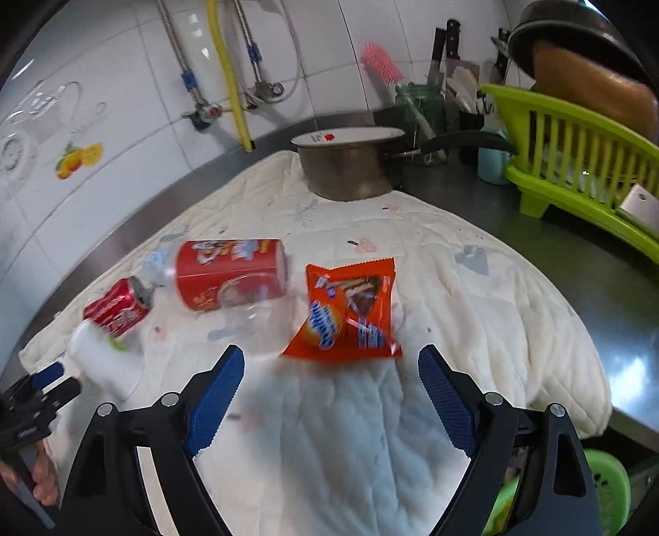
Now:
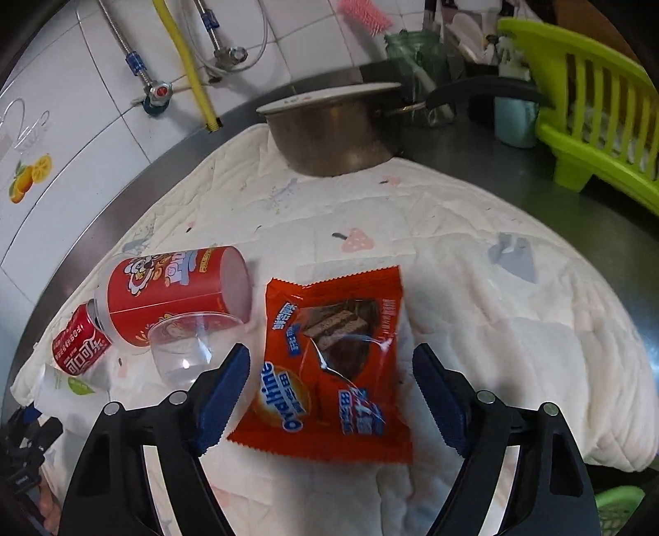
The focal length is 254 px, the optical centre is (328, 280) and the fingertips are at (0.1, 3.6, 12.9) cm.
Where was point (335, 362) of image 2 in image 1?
[355, 305]
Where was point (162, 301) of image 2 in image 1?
[228, 270]
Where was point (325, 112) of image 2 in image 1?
[346, 152]
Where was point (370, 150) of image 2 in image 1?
[377, 183]
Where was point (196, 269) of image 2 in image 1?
[258, 250]
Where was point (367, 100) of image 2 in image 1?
[378, 146]
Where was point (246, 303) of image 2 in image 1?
[285, 283]
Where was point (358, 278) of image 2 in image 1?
[367, 264]
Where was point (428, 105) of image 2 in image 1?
[423, 152]
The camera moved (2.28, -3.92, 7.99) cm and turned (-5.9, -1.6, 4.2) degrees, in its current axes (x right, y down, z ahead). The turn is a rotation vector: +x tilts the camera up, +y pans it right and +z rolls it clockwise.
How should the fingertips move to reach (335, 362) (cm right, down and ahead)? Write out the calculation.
Same point in image 1: (355, 305)
Lens distortion: small
Corrected for the turn = (355, 305) rotated by (5.9, 1.6, -4.2) degrees = (363, 277)
Parallax in y = 277 − 362 = -85 px
Pixels from centre = 277 − 280 = -3 px
Depth = (focal length × move down − pixels from centre × move ahead) / parallax = (254 × (-3.92) − (-3) × 7.99) / (-85) = (-995.68 − (-23.97)) / (-85) = -971.71 / (-85) = 11.4 cm
Right of the camera = (x − centre x) × depth / focal length = (335 − 328) × 11.4 / 254 = 0.3 cm
Down from the camera = (y − centre y) × depth / focal length = (362 − 280) × 11.4 / 254 = 3.7 cm
Offset = (right, down, depth) − fingertips = (0.3, 3.7, 11.4) − (0.1, 3.6, 12.9) = (0.2, 0.1, -1.5) cm
Is that point where the fingertips would close? yes
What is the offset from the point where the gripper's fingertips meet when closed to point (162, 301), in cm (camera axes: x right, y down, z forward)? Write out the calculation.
Same point in image 1: (228, 270)
Lens distortion: too large to triangulate
Estimated depth ≈ 14.1 cm
Right of the camera ≈ -10.9 cm
Down from the camera ≈ 1.4 cm
Offset = (right, down, depth) − fingertips = (-10.9, 1.4, 14.1) − (0.1, 3.6, 12.9) = (-11.0, -2.2, 1.2) cm
Is that point where the fingertips would close? no
